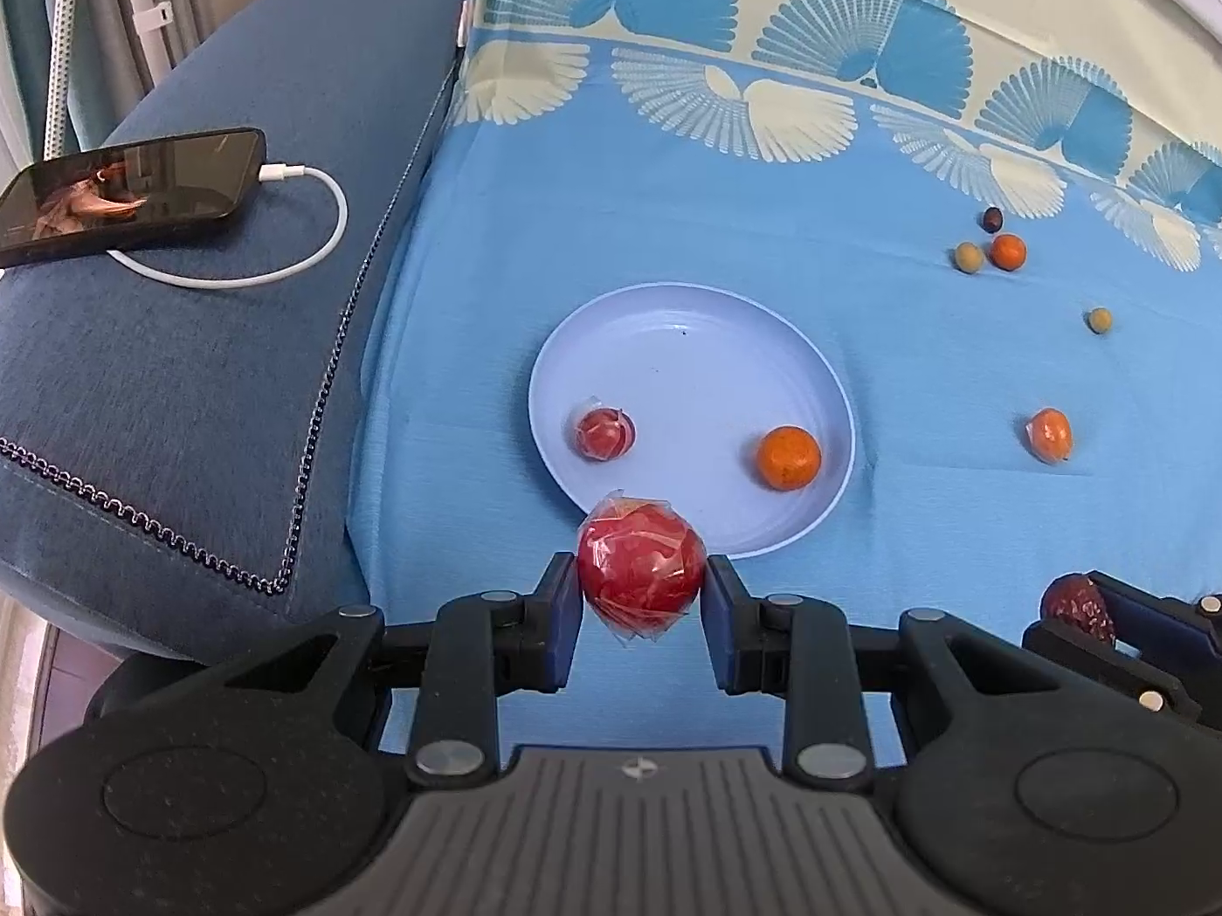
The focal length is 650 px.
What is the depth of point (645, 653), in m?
0.316
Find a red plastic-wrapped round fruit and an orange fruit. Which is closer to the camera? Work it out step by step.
Red plastic-wrapped round fruit: at (642, 559), depth: about 13.9 cm
Orange fruit: at (787, 456), depth: about 36.3 cm
Comparison: 13.9 < 36.3
Answer: red plastic-wrapped round fruit
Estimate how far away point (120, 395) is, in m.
0.192
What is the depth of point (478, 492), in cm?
34.9
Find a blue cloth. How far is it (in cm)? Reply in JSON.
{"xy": [1195, 480], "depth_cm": 43.5}
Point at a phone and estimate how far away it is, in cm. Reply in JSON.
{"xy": [176, 189], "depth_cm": 22.9}
